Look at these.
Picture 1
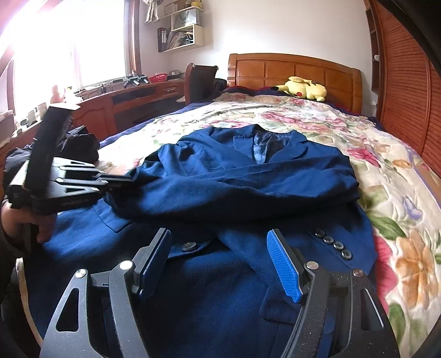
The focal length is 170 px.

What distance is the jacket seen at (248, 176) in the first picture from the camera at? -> roughly 264 mm
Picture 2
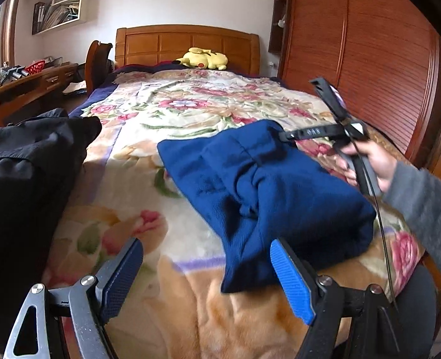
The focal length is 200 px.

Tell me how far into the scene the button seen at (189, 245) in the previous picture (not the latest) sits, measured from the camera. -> roughly 174 mm
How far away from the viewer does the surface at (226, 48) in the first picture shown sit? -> roughly 1450 mm
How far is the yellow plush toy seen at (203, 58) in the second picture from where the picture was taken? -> roughly 1459 mm
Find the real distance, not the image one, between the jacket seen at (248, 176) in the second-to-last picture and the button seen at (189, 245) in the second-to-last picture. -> roughly 144 mm
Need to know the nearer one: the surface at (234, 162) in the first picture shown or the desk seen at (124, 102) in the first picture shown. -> the surface at (234, 162) in the first picture shown
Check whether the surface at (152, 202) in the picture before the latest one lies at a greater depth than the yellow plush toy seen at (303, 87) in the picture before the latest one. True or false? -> false
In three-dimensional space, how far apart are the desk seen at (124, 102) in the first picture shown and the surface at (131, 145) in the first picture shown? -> roughly 900 mm
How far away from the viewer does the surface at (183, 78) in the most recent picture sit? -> roughly 1321 mm
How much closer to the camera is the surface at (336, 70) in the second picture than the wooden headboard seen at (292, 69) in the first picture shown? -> 211 mm
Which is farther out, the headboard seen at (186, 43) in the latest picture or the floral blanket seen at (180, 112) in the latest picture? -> the headboard
